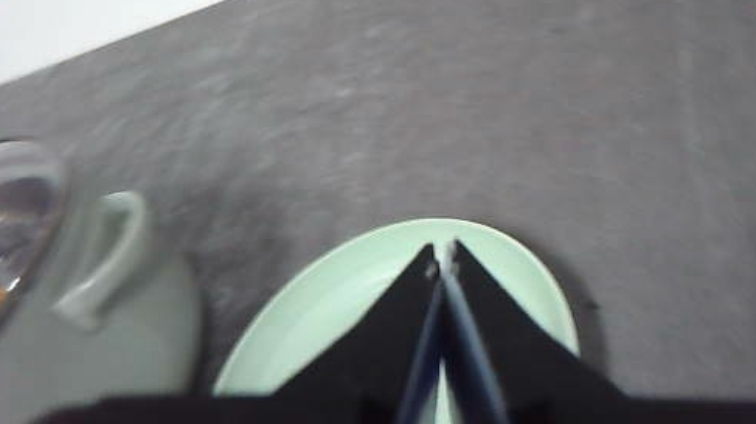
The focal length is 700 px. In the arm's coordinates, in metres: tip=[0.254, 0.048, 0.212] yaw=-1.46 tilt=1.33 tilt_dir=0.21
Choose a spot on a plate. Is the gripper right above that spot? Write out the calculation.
Plate: at (325, 322)
Where the gripper would land: below the picture
Offset right in the picture ≈ -0.145 m
Offset up in the picture ≈ 0.168 m
Picture right, in the arm's axes = (cos(yaw), sin(yaw)) = (cos(-1.46), sin(-1.46)) = (0.111, -0.994)
Picture up, in the arm's axes = (-sin(yaw), cos(yaw)) = (0.994, 0.111)
Move = offset right * picture right + offset up * picture up = -0.145 * (0.111, -0.994) + 0.168 * (0.994, 0.111) = (0.151, 0.163) m
Target = tip + move = (0.254, 0.048) + (0.151, 0.163) = (0.405, 0.211) m
Length of the move = sqrt(0.151^2 + 0.163^2) = 0.222 m
Lined up (within 0.02 m)? 0.222 >= 0.02, so no
